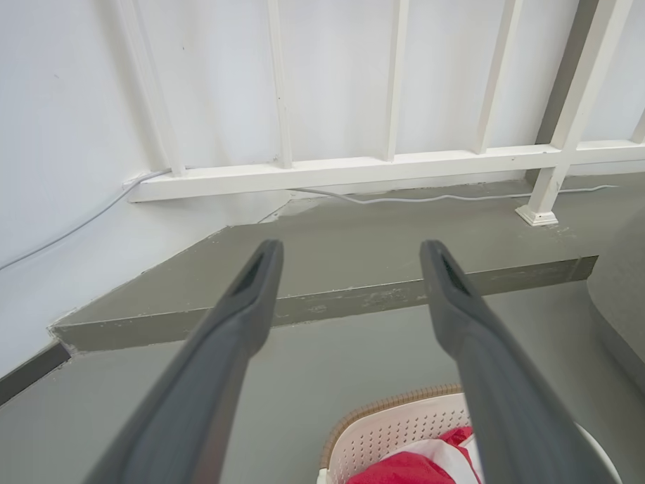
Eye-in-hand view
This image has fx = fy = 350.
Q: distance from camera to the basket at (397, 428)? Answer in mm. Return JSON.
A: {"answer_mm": 435}
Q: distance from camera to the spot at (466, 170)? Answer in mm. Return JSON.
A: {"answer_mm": 673}
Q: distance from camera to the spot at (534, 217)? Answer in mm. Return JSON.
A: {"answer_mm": 786}
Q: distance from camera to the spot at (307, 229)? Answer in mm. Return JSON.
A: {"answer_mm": 805}
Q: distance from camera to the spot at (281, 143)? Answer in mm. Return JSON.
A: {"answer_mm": 604}
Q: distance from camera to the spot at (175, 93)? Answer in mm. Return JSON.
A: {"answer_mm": 602}
